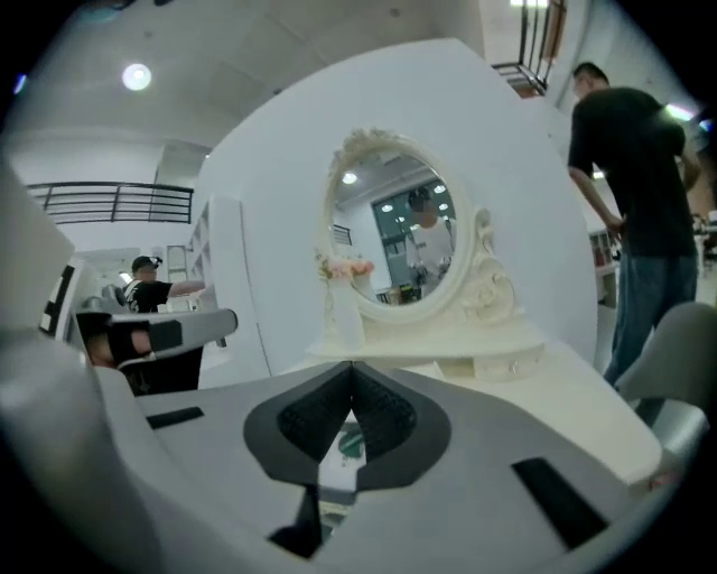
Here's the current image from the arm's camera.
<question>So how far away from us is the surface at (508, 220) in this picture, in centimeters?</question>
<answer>about 35.4 cm</answer>
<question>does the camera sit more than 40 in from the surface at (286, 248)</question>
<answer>no</answer>
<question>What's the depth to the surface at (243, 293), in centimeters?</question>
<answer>about 106.3 cm</answer>
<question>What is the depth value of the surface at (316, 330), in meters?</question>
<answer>about 0.743 m</answer>
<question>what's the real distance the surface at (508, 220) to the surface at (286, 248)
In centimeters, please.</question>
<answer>about 91.1 cm</answer>
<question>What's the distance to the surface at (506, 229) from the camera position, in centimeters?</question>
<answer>about 35.8 cm</answer>
